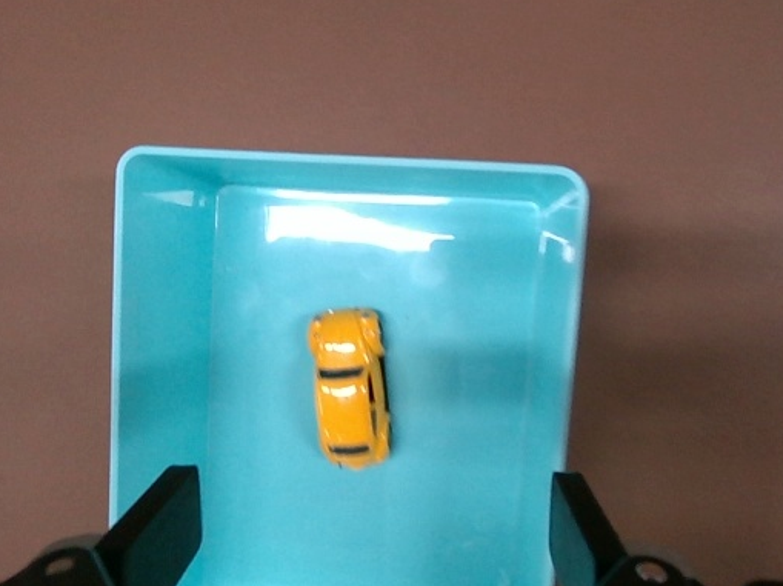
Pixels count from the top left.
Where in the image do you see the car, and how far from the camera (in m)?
x=348, y=386, 0.37m

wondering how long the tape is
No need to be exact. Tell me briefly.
This photo doesn't show any tape.

